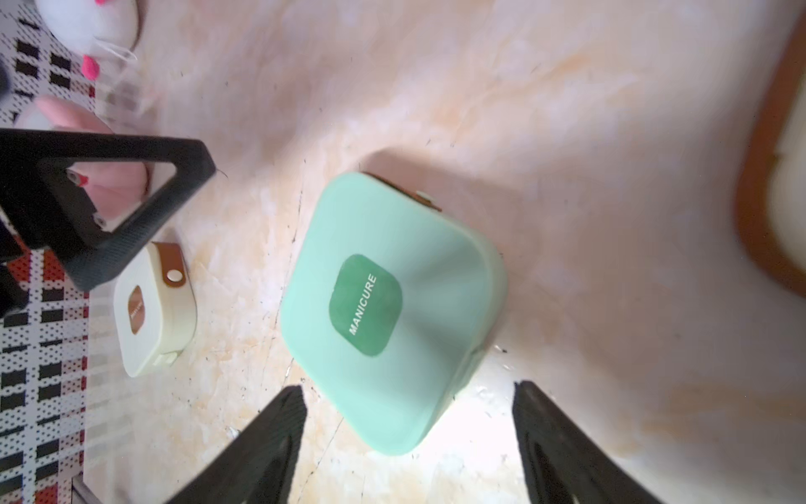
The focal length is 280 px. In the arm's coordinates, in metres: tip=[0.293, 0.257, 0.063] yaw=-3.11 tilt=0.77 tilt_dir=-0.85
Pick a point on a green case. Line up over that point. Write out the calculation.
Green case: pixel (396, 295)
Spot straight below the gripper: (460, 369)
Offset right in the picture ≈ -0.017 m
Offset up in the picture ≈ 0.036 m
Picture right, in the arm's axes = (cos(yaw), sin(yaw)) = (cos(-3.11), sin(-3.11)) = (-1.000, -0.032)
Picture up, in the arm's axes = (-sin(yaw), cos(yaw)) = (0.032, -1.000)
Move = offset right × picture right + offset up × picture up = -0.017 × (-1.000, -0.032) + 0.036 × (0.032, -1.000) = (0.018, -0.035) m
Goal = tip + move = (0.293, 0.257) + (0.018, -0.035) = (0.311, 0.222) m
Length of the move = √(0.018² + (-0.035)²) = 0.039 m
Lined up before the move (within 0.02 m)? 0.039 ≥ 0.02, so no
